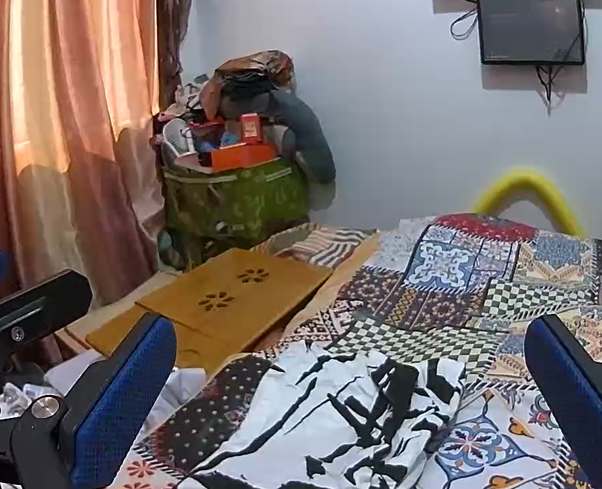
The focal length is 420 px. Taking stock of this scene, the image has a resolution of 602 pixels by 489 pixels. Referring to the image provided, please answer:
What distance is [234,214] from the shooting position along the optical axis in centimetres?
175.7

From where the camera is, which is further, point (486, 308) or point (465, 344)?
point (486, 308)

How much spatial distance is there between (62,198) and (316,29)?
1.345 m

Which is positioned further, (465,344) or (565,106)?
(565,106)

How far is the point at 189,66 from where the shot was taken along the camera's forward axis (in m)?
2.159

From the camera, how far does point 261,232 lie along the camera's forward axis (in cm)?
175.9

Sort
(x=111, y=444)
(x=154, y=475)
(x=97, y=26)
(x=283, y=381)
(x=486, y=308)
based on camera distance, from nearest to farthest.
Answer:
(x=111, y=444), (x=154, y=475), (x=283, y=381), (x=486, y=308), (x=97, y=26)

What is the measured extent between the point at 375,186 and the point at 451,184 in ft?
1.173

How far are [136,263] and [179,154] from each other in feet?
1.754

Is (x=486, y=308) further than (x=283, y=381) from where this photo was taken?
Yes

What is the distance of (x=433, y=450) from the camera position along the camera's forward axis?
34.5 centimetres

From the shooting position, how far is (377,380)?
1.510 feet

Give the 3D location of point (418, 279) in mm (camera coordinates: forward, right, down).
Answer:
(823, 236, 74)

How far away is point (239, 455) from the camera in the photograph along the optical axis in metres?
0.414

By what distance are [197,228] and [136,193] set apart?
1.121 feet

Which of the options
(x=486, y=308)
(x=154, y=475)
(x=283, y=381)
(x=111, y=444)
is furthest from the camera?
(x=486, y=308)

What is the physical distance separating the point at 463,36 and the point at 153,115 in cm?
149.4

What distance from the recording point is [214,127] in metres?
1.890

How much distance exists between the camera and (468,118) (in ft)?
4.964

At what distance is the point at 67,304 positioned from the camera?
0.142 m

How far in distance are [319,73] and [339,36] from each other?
7.96 inches

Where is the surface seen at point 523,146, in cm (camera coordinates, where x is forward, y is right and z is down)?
(142.6, 86.2, -37.1)

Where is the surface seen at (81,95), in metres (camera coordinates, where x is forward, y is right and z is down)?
(1.561, -0.976, -0.614)
